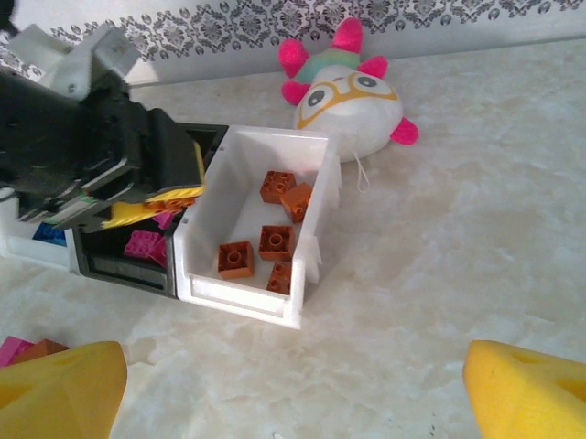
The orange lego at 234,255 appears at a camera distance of 14.2 inches.
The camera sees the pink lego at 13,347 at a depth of 13.4 inches.
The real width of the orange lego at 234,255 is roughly 1.4 inches.
